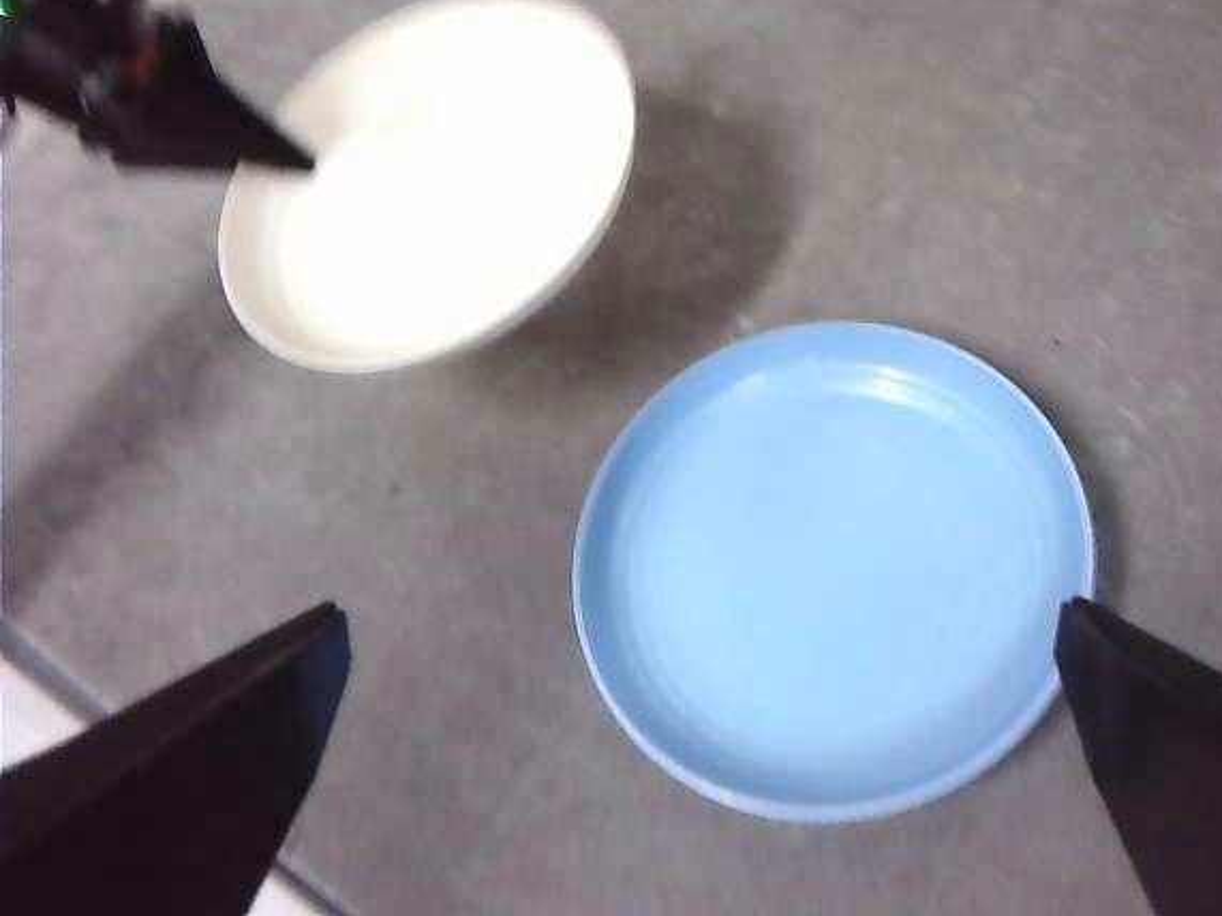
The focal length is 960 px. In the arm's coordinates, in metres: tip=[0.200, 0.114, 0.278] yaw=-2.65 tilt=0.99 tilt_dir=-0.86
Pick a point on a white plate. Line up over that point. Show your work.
White plate: at (467, 123)
Spot straight below the gripper: (939, 887)
Offset right in the picture ≈ -0.170 m
Offset up in the picture ≈ 0.324 m
Picture right, in the arm's axes = (cos(yaw), sin(yaw)) = (cos(-2.65), sin(-2.65)) = (-0.882, -0.472)
Picture up, in the arm's axes = (-sin(yaw), cos(yaw)) = (0.472, -0.882)
Move = offset right * picture right + offset up * picture up = -0.170 * (-0.882, -0.472) + 0.324 * (0.472, -0.882) = (0.303, -0.206) m
New position = tip + move = (0.200, 0.114) + (0.303, -0.206) = (0.503, -0.092) m
Length of the move = sqrt(0.303^2 + (-0.206)^2) = 0.366 m
Lined up before the move (within 0.02 m)? 0.366 >= 0.02, so no
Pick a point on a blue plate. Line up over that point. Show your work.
Blue plate: at (835, 542)
Spot straight below the gripper: (939, 887)
Offset right in the picture ≈ -0.024 m
Offset up in the picture ≈ 0.125 m
Picture right, in the arm's axes = (cos(yaw), sin(yaw)) = (cos(-2.65), sin(-2.65)) = (-0.882, -0.472)
Picture up, in the arm's axes = (-sin(yaw), cos(yaw)) = (0.472, -0.882)
Move = offset right * picture right + offset up * picture up = -0.024 * (-0.882, -0.472) + 0.125 * (0.472, -0.882) = (0.080, -0.099) m
New position = tip + move = (0.200, 0.114) + (0.080, -0.099) = (0.280, 0.015) m
Length of the move = sqrt(0.080^2 + (-0.099)^2) = 0.127 m
Lined up before the move (within 0.02 m)? 0.127 >= 0.02, so no
